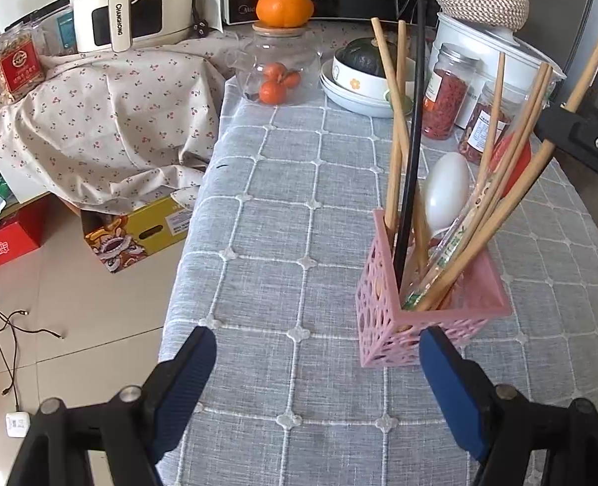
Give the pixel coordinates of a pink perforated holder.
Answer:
[429, 326]

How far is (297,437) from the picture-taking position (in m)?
0.184

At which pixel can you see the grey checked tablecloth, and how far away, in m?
[290, 236], 0.293 m

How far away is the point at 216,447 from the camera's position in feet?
0.575

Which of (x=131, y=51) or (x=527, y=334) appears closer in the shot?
(x=527, y=334)

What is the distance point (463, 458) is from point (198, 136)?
595mm

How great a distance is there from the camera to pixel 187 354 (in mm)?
90

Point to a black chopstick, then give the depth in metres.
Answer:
(415, 136), 0.152 metres

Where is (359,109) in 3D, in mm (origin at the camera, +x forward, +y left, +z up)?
(419, -88, 200)

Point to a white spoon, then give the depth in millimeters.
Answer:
(447, 191), 170 millimeters

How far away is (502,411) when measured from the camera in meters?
0.059

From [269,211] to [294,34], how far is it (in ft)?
0.911

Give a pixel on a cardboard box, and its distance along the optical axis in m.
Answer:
[141, 232], 0.580 m

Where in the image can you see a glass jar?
[279, 67]

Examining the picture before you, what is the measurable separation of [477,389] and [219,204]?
0.947 ft

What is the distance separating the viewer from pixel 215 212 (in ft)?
1.003

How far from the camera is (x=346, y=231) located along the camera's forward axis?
300 millimetres

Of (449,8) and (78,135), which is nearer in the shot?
(449,8)

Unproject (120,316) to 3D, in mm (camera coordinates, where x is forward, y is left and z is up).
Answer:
(555, 380, -151)

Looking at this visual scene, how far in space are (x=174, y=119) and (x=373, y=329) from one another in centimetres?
50.0

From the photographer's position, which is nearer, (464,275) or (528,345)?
(464,275)

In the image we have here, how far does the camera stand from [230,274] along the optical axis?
0.266 metres

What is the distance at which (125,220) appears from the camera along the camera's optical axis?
1.766ft
